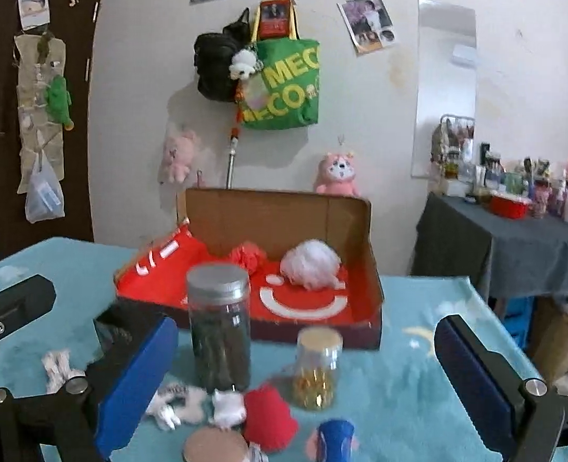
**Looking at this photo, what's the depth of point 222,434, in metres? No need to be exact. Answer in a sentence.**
In camera coordinates, point 222,434 has a depth of 0.24 metres.

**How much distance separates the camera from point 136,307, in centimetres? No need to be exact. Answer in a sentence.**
The camera sees point 136,307 at a depth of 40 centimetres.

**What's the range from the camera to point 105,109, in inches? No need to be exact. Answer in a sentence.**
Point 105,109 is at a depth of 61 inches.

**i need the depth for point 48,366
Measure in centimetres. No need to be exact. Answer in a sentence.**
Point 48,366 is at a depth of 25 centimetres.

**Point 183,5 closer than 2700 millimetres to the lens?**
Yes.

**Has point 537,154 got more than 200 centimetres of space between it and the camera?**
No.

